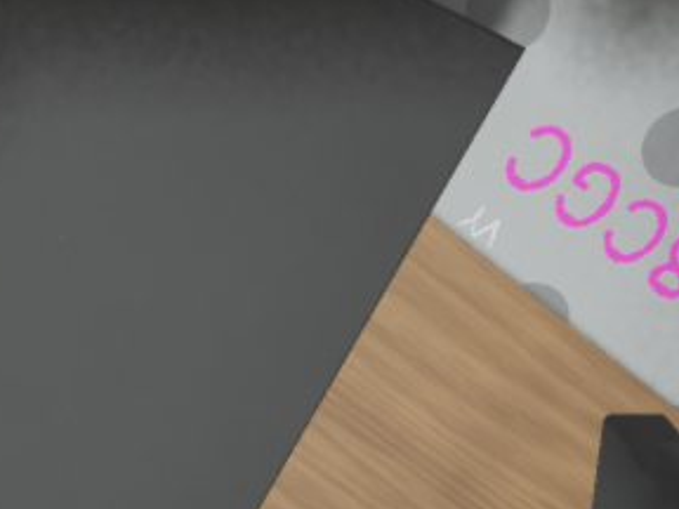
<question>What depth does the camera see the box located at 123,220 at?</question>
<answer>171 millimeters</answer>
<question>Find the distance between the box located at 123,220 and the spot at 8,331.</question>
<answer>29 millimeters</answer>
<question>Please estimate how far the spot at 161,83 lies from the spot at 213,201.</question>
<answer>22 millimeters</answer>
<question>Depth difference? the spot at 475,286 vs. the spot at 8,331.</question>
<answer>40 millimeters</answer>
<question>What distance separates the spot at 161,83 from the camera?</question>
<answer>164 millimeters</answer>
